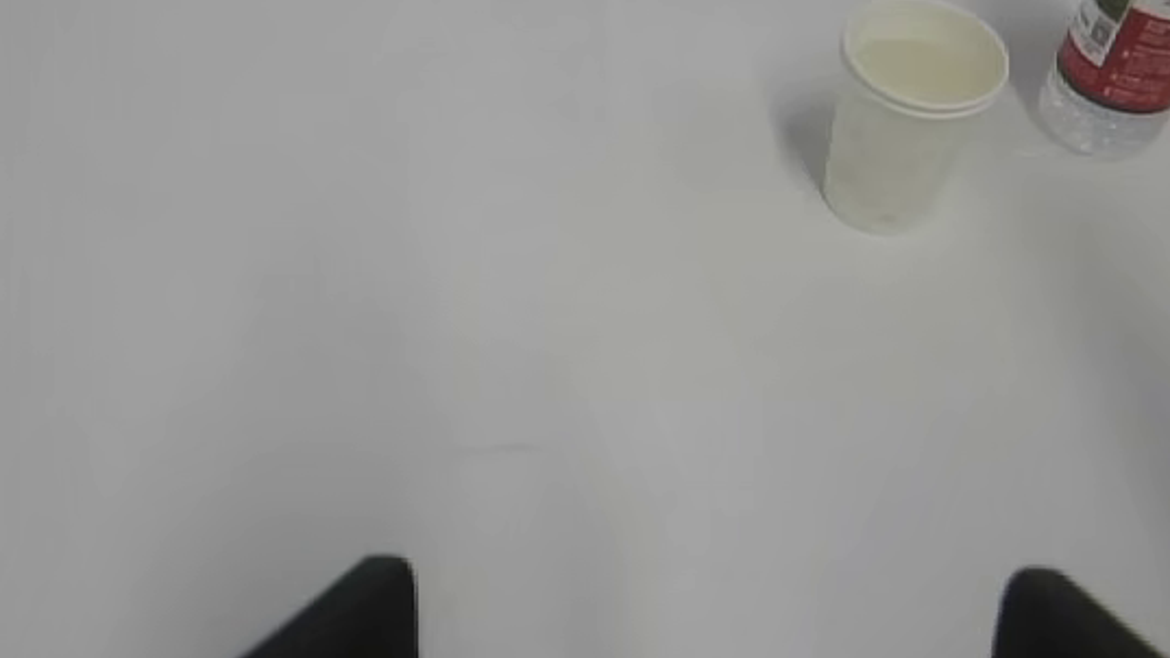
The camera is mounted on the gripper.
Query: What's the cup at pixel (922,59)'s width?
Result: I'd estimate 6.0 cm.
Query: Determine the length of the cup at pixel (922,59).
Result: It's 10.4 cm long.
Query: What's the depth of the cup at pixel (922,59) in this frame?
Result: It's roughly 46.9 cm from the lens.
